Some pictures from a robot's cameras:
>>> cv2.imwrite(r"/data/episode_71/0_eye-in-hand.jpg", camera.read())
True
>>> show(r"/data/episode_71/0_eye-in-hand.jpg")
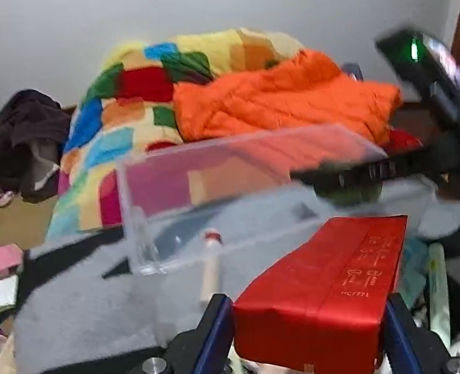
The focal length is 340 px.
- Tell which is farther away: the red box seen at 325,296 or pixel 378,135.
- pixel 378,135
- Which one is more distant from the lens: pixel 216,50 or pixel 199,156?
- pixel 216,50
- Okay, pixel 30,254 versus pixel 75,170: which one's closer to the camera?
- pixel 30,254
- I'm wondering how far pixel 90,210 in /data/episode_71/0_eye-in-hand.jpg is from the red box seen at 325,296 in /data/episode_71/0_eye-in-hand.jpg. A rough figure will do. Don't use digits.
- forty-six centimetres
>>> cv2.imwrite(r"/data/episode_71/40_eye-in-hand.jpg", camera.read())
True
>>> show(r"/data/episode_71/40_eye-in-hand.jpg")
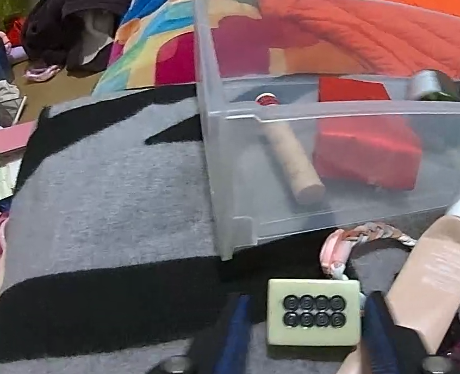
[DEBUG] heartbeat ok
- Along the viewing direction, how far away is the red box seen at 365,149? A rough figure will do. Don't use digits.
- twelve centimetres
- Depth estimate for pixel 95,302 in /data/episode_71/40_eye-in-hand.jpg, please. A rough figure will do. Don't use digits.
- thirteen centimetres
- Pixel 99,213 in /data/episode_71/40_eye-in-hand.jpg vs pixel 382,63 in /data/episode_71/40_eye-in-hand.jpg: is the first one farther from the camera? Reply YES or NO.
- NO
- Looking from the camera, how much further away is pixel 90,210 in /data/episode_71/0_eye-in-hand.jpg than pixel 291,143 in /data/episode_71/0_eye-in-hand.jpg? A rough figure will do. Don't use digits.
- twelve centimetres
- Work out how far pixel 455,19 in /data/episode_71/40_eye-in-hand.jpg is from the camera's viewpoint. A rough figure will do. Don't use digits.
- twenty-two centimetres
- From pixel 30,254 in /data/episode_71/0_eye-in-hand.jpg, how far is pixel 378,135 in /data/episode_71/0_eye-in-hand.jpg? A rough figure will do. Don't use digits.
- sixty-three centimetres
